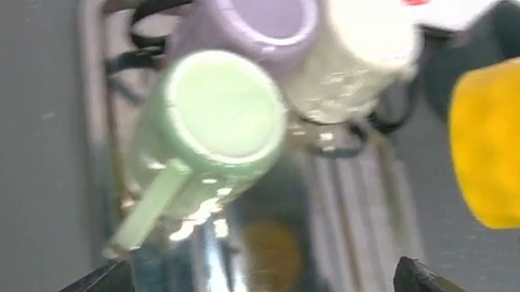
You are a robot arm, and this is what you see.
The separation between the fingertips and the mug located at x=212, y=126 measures 6.0 inches.
